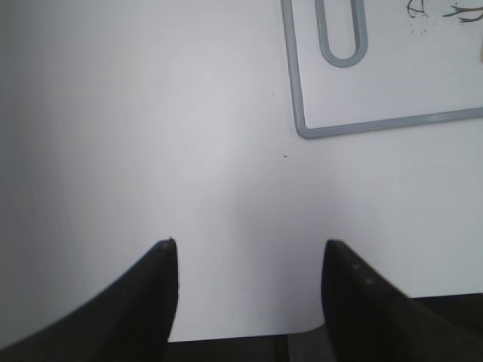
Based on this wrist cam shot, is the handle seen at <359, 23> left of where the TCP is now?
a) Yes b) No
Answer:
b)
What forward distance along the gripper's pointing direction separates the fingertips from the handle seen at <359, 23>?
a) 51 cm b) 11 cm c) 23 cm
Answer:
c)
